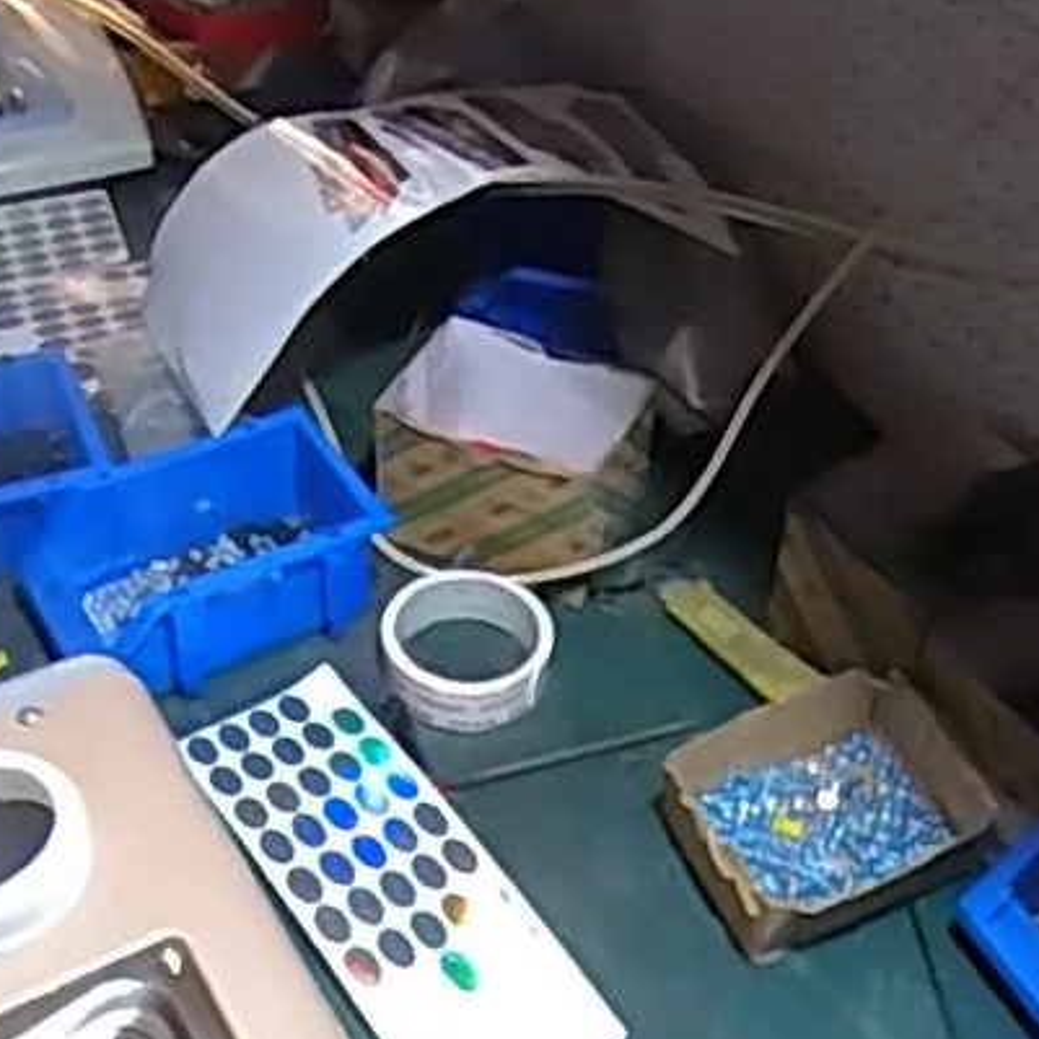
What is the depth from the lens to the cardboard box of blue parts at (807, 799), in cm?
82.2
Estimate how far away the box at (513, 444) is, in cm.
97.8
